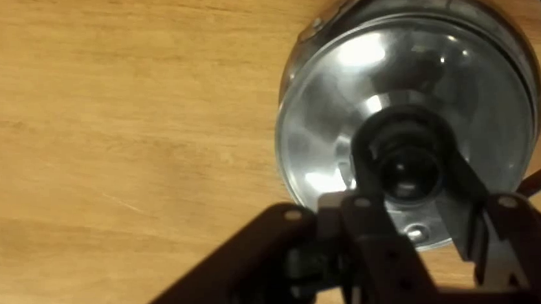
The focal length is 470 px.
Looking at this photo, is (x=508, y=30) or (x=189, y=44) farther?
(x=189, y=44)

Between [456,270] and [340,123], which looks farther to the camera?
[456,270]

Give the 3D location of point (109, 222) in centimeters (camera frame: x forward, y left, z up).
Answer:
(33.9, 10.8, -4.8)

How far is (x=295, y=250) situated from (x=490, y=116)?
10.0 cm

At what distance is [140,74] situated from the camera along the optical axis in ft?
0.918

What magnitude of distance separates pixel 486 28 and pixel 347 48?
2.00 inches

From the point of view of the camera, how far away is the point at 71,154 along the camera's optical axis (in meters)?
0.318

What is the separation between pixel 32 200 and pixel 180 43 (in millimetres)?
165

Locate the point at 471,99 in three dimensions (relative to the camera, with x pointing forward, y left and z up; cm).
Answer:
(16.5, -7.3, 1.9)

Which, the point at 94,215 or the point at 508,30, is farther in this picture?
the point at 94,215

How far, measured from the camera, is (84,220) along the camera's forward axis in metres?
0.342

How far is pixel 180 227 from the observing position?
1.072 ft

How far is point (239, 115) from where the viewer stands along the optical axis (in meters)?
0.278

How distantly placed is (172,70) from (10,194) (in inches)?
6.25

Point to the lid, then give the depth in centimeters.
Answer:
(459, 84), 16.4 centimeters

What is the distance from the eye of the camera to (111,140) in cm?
30.6

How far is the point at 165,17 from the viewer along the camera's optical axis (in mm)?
260

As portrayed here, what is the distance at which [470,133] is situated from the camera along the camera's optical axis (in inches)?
6.69
